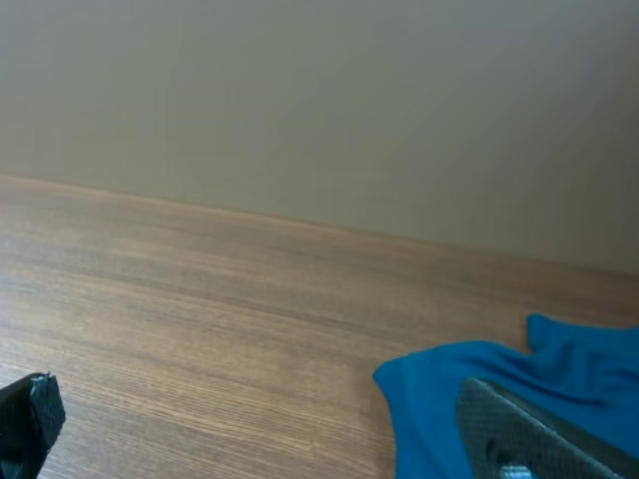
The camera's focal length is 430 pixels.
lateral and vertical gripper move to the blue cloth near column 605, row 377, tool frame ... right: 29.7 cm, down: 19.2 cm
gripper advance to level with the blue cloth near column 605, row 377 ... 21.7 cm
